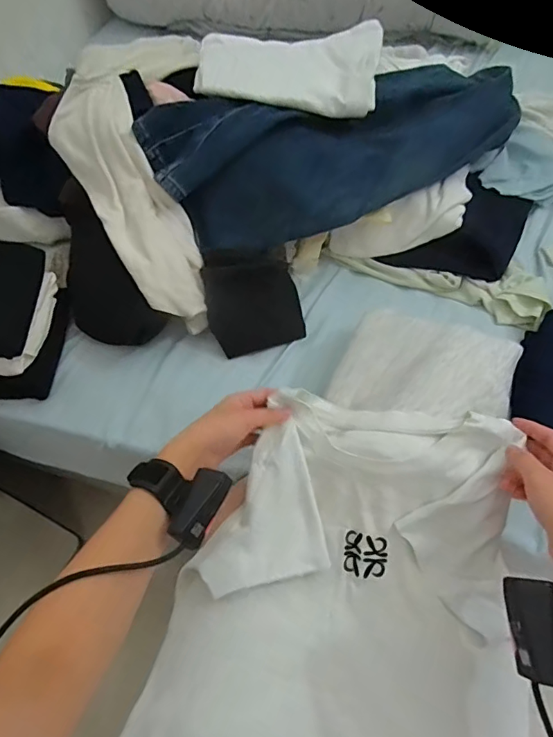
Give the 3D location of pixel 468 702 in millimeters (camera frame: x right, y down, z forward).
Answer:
(175, 305, 437)

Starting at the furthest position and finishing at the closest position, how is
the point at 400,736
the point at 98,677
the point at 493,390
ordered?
the point at 493,390, the point at 400,736, the point at 98,677

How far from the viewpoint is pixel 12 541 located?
127.5cm

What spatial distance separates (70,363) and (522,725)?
674mm

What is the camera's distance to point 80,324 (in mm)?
716

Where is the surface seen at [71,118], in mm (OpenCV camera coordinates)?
(-292, -355, 679)

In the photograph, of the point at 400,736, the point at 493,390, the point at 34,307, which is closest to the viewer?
the point at 400,736

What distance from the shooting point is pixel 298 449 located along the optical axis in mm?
529

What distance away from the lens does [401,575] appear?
0.495m

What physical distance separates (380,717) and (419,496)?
8.04 inches

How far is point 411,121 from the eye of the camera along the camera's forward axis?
2.320 feet

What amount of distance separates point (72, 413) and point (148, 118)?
0.426m

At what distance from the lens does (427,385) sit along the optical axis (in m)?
0.521

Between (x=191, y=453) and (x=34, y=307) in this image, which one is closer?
(x=191, y=453)

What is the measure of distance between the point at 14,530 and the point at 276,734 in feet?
3.586

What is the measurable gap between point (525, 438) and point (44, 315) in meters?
0.622

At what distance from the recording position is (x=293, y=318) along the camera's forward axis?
0.691 meters

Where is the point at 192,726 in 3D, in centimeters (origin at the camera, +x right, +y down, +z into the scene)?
(-7.8, 33.4, 44.5)

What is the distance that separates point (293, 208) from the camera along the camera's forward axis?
68.0cm

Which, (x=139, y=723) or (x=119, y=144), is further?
(x=119, y=144)

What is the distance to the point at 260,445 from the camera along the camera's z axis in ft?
1.761

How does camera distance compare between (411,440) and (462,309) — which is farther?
(462,309)

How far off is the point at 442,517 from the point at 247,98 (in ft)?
1.931
